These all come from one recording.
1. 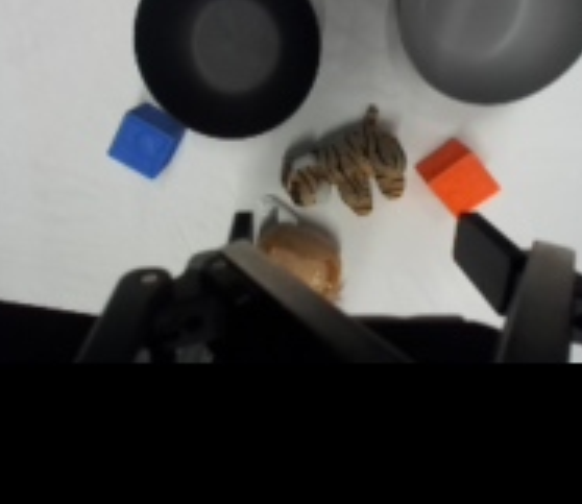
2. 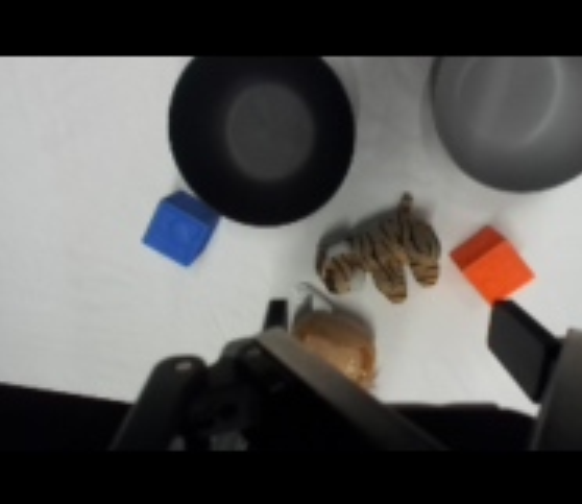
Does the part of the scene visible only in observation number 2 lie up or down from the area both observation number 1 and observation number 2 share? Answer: Up
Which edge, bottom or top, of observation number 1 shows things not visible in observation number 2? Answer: Bottom
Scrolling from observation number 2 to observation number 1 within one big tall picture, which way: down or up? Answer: Down
